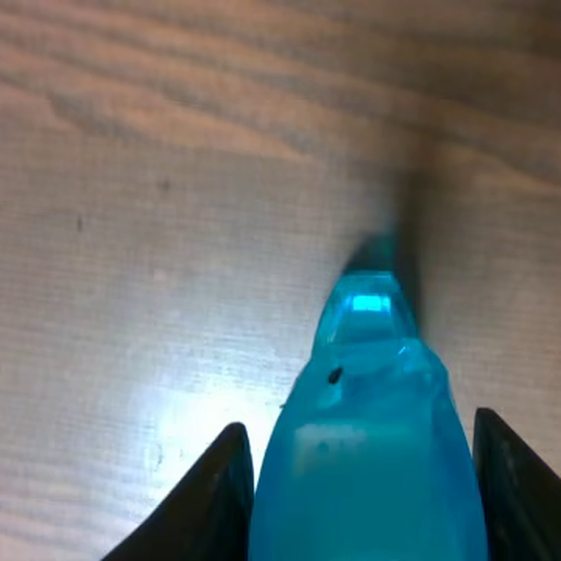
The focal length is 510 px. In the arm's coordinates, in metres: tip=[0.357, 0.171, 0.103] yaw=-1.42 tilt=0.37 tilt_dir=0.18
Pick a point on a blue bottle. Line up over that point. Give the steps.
Blue bottle: pixel (370, 497)
Going straight down, the gripper lands at: (348, 463)
Offset right in the image: about 0.004 m
Offset up in the image: about 0.005 m (measured parallel to the ground, though from here the point appears below the landing spot)
Image right, in the arm's axes = (cos(yaw), sin(yaw)) = (cos(-1.42), sin(-1.42)) = (0.150, -0.989)
Image up, in the arm's axes = (-sin(yaw), cos(yaw)) = (0.989, 0.150)
Move = offset right * image right + offset up * image up = 0.004 * (0.150, -0.989) + 0.005 * (0.989, 0.150) = (0.006, -0.003) m
Target = tip + move = (0.357, 0.171) + (0.006, -0.003) = (0.363, 0.168) m
Distance to move = sqrt(0.006^2 + (-0.003)^2) = 0.007 m
Lined up before the move (within 0.02 m)? 0.007 < 0.02, so yes
